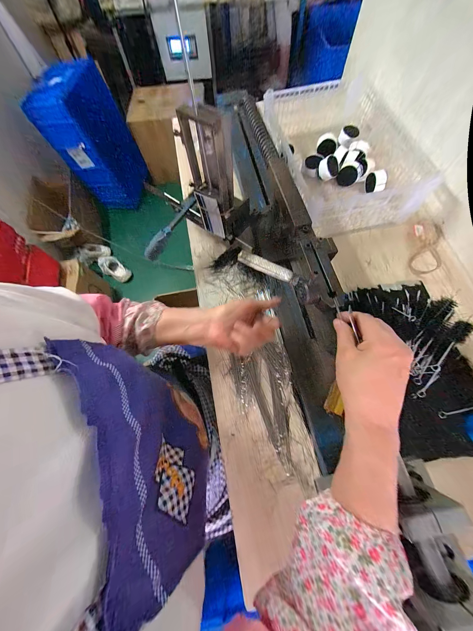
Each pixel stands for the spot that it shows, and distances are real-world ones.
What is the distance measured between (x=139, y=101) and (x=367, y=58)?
50.75 inches

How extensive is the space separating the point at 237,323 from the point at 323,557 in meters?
0.244

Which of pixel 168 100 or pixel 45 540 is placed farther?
pixel 168 100

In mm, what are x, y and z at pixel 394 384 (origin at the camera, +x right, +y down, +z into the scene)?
(153, 66, 199)

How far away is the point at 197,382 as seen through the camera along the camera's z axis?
1.420 ft

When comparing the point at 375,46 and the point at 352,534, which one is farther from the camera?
the point at 375,46

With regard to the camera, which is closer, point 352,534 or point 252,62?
point 352,534

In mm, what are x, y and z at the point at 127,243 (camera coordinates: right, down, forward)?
(-683, -452, 1288)

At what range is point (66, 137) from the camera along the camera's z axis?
3.697 ft

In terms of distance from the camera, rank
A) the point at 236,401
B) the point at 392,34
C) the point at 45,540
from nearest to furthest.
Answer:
1. the point at 45,540
2. the point at 236,401
3. the point at 392,34

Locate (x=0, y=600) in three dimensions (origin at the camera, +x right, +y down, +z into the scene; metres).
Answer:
(-0.113, 0.137, 0.099)

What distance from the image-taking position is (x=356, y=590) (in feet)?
0.519

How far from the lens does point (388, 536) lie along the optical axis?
0.550 feet

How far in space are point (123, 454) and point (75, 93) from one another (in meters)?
1.652

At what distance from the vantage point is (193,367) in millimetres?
465

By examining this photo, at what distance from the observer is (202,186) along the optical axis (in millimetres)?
371

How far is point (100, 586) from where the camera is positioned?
12.9 centimetres

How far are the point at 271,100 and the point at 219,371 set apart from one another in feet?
2.248

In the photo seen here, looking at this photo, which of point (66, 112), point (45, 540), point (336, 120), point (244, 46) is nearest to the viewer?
point (45, 540)

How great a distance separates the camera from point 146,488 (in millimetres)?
185

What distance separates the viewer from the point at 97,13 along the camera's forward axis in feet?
3.877

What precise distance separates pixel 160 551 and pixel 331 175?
2.449 ft

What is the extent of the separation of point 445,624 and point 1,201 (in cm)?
184.8
